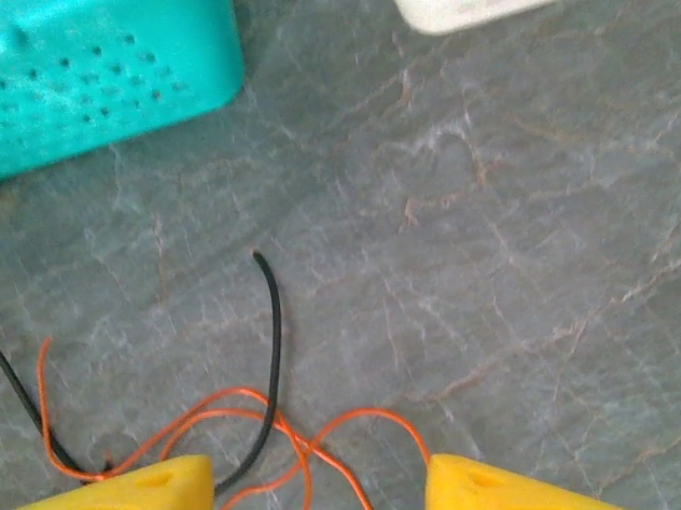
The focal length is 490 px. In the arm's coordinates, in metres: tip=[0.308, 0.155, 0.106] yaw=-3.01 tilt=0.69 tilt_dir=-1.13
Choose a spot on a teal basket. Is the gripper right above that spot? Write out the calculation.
Teal basket: pixel (28, 83)
Going straight down, the gripper lands at: (378, 435)
Gap right in the picture ~ -0.100 m
Gap up in the picture ~ 0.112 m
Picture right, in the arm's axes = (cos(yaw), sin(yaw)) = (cos(-3.01), sin(-3.01)) = (-0.991, -0.131)
Picture up, in the arm's axes = (-sin(yaw), cos(yaw)) = (0.131, -0.991)
Move = gap right * picture right + gap up * picture up = -0.100 * (-0.991, -0.131) + 0.112 * (0.131, -0.991) = (0.114, -0.098) m
New position = tip + move = (0.308, 0.155) + (0.114, -0.098) = (0.422, 0.057) m
Length of the move = sqrt(0.114**2 + (-0.098)**2) = 0.150 m
Lined up (within 0.02 m)? 0.150 >= 0.02, so no
